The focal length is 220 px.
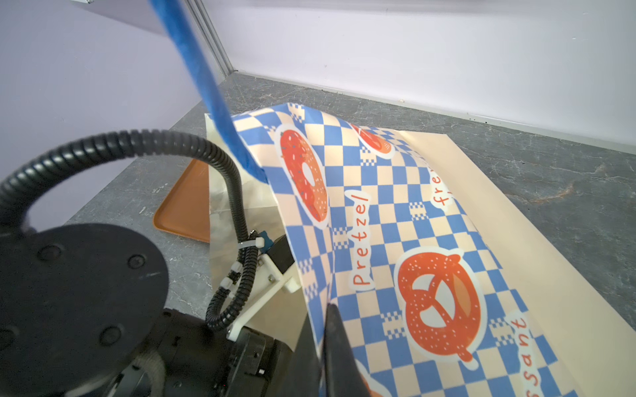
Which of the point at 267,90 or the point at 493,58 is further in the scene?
the point at 267,90

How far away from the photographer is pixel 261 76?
2.330ft

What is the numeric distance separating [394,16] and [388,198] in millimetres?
405

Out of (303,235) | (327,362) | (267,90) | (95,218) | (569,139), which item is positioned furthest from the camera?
(267,90)

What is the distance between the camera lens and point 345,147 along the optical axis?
0.642 ft

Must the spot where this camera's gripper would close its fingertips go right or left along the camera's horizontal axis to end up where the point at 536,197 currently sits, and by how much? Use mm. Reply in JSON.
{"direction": "right", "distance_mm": 344}

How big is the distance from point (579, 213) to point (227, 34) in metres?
0.904

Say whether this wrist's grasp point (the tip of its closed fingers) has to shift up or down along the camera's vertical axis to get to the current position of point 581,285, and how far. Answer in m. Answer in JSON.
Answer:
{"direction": "down", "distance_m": 0.064}

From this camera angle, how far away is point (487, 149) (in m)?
0.418

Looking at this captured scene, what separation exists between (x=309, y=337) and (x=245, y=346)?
111mm

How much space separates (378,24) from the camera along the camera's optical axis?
1.508ft

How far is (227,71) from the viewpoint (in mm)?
784

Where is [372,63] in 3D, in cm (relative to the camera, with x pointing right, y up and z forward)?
(11.8, 27.9, 52.0)

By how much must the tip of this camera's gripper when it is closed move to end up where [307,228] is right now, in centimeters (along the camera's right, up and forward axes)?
(-0.5, 3.5, 0.4)

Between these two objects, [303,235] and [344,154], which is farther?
[344,154]

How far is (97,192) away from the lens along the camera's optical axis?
1.800 feet

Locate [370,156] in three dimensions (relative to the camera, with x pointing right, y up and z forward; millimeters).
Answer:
(45, 29, 208)

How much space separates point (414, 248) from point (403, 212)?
3.2 centimetres

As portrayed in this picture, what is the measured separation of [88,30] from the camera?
502 mm

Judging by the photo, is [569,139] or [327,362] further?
[569,139]

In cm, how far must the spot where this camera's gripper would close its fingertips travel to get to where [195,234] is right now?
41.4

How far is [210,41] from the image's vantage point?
710 mm

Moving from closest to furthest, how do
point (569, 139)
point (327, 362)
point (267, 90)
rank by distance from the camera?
point (327, 362), point (569, 139), point (267, 90)

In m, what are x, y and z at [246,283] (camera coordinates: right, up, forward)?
(-0.058, -0.067, 0.172)

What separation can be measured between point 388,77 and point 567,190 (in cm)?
38.1

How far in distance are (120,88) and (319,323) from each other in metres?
0.781

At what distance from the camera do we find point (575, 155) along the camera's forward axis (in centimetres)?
38.2
